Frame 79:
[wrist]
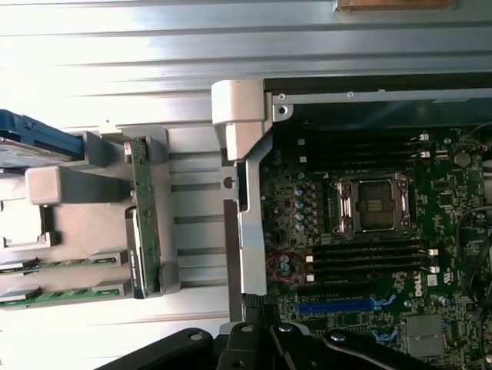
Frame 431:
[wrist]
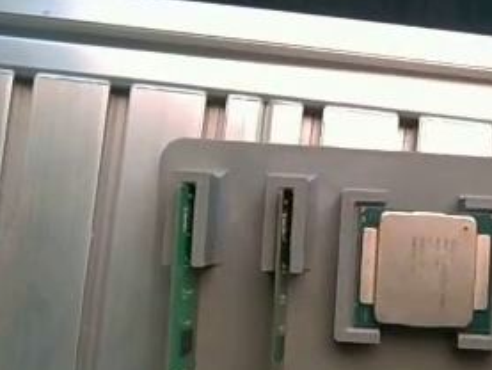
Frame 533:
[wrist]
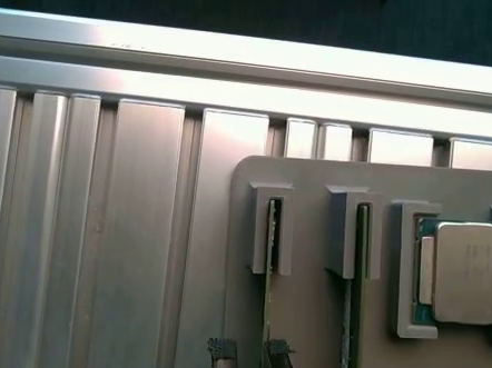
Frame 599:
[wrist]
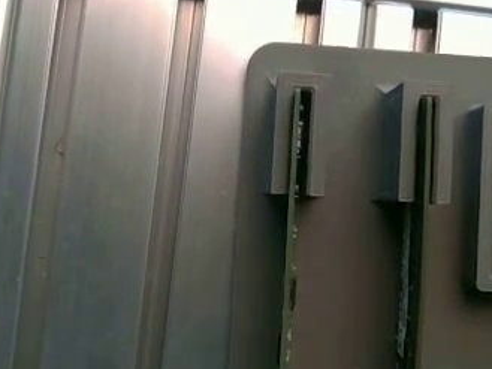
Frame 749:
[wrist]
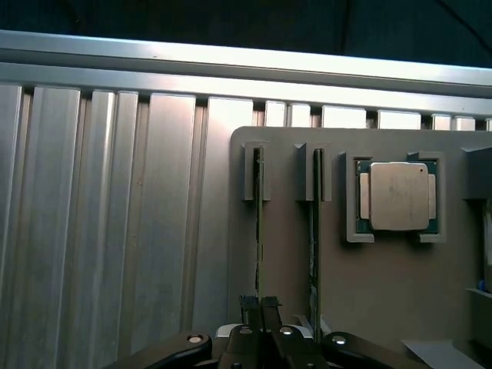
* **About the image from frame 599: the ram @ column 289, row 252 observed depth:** 0.16 m
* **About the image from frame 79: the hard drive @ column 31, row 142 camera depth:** 0.25 m
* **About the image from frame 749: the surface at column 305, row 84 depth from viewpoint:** 0.21 m
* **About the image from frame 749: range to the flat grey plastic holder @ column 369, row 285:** 0.20 m
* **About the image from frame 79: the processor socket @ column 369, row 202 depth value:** 0.36 m
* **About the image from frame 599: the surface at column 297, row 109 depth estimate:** 0.17 m
